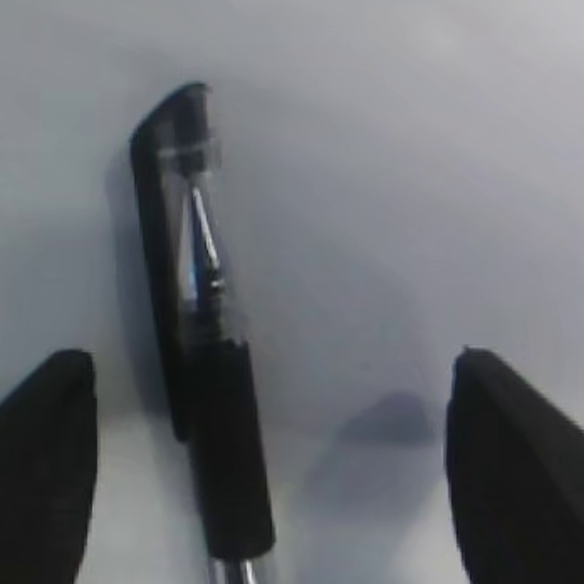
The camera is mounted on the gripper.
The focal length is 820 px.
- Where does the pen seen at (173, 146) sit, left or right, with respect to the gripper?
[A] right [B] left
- [B]
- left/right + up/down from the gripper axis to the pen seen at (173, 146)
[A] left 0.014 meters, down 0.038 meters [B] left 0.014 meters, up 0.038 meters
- [B]
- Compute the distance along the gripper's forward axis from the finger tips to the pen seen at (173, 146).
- 0.009 meters
